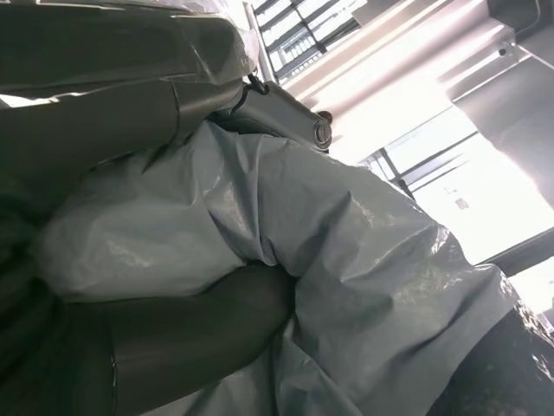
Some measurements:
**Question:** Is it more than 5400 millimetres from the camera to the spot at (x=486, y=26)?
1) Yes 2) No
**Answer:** 2)

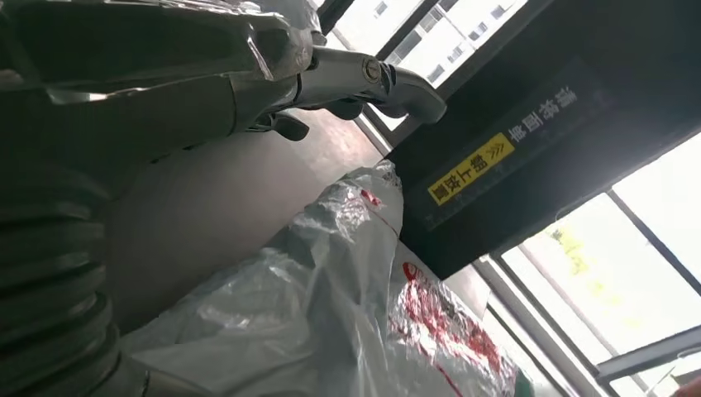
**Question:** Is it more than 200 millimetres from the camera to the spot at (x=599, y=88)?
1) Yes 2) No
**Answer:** 1)

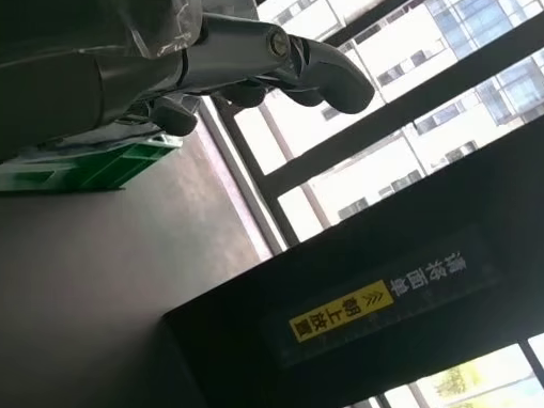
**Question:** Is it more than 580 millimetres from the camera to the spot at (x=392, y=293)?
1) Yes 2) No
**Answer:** 2)

